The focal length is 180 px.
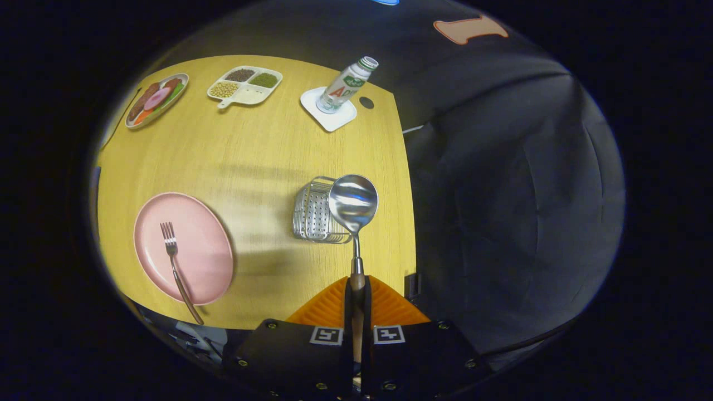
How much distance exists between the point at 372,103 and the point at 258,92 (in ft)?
1.205

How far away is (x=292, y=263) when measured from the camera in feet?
1.012

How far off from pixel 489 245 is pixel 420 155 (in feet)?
1.925

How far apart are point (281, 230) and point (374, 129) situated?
0.402 metres

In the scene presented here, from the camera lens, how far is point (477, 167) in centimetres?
62.2

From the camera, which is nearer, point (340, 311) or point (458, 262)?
point (340, 311)

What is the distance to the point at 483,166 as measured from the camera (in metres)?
0.598

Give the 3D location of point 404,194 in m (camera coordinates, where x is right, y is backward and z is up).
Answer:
(0.123, -0.512, 0.045)

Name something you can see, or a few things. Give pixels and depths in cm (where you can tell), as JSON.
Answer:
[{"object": "round pink plate", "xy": [184, 248]}, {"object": "yellow wood-grain table", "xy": [255, 145], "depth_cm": 29.6}, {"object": "silver wire cutlery holder", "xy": [315, 214]}, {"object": "shiny metal spoon", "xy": [353, 201], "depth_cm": 14.6}, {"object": "green-and-white plastic bottle", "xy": [345, 86], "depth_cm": 29.4}, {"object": "white square coaster", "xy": [330, 111], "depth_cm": 38.9}]

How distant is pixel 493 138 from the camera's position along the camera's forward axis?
527 millimetres

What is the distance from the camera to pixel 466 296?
29.64 inches

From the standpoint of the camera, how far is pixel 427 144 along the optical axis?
78.1 cm

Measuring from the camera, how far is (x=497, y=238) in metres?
0.609

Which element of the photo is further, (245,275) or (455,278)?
(455,278)

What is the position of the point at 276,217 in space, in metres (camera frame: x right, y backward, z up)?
(-0.153, -0.306, -0.020)

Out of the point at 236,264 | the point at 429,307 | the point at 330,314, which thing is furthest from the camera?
the point at 429,307

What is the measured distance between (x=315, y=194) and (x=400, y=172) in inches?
11.21

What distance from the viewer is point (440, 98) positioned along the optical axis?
0.578 meters
